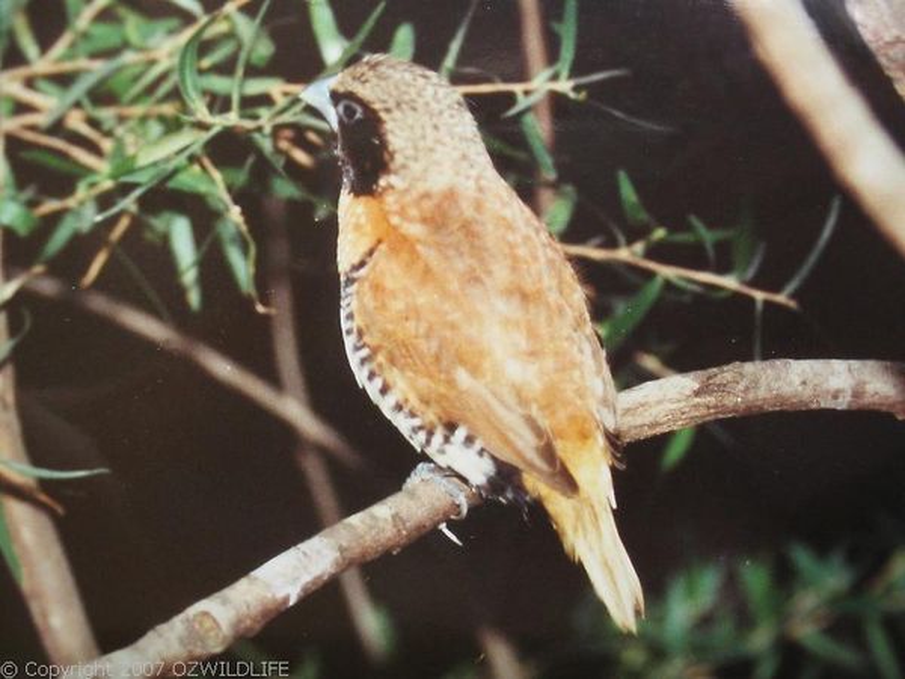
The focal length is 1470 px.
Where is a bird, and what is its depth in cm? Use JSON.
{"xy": [469, 313], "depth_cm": 24.7}
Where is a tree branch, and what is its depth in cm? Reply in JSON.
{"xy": [204, 362], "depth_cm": 25.6}
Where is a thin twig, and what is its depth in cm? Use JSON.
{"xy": [441, 506], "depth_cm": 25.3}
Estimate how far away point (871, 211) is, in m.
0.264
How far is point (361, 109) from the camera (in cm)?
25.4
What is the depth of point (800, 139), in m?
0.263
